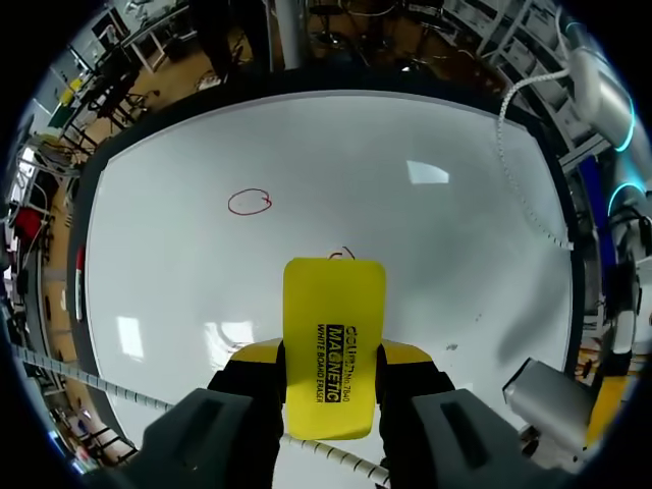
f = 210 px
Input: For this image, determine the depth of point (303, 370).
Output: about 0.084 m
Input: I want to know how far the yellow eraser @ (333, 337) is from point (288, 295).
Output: about 0.027 m
Input: How far does point (372, 137) sit from point (241, 137)?
Output: about 0.157 m
